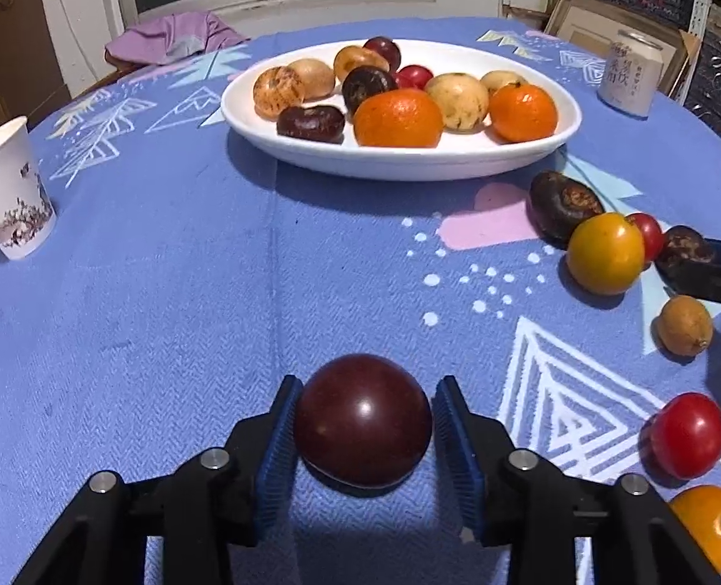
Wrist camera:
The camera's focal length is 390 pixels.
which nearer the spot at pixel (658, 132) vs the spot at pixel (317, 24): the spot at pixel (658, 132)
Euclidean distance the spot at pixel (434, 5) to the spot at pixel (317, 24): 45.0 cm
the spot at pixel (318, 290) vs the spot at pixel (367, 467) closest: the spot at pixel (367, 467)
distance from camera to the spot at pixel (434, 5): 112.7 cm
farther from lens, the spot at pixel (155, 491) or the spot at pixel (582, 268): the spot at pixel (582, 268)
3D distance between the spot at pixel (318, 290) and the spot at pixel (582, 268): 11.5 cm
